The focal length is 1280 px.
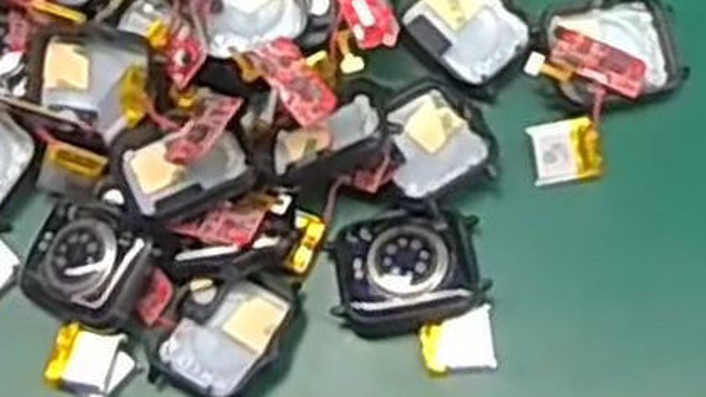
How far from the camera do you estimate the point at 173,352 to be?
0.400m

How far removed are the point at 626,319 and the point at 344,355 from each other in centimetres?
8.8

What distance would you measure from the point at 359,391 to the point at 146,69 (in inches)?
4.84

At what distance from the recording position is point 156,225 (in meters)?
0.397

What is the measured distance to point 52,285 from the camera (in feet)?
1.325

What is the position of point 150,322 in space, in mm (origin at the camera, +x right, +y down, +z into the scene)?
(-63, 38, 399)

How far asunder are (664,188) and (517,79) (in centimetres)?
5.9

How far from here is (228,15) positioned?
42.3 centimetres

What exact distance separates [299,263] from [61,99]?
9.7 centimetres

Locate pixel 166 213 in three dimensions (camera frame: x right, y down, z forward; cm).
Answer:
(-5.7, 0.5, 39.7)

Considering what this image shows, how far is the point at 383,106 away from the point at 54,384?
0.136 m

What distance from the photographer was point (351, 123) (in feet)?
1.359

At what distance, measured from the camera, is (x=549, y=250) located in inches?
16.02

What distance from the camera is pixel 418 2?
1.422 ft

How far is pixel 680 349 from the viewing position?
0.395 meters

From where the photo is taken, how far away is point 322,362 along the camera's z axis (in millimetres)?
404

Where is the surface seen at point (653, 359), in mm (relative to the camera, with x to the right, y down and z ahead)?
(92, 49, 395)

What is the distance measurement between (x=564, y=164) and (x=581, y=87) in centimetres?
2.6
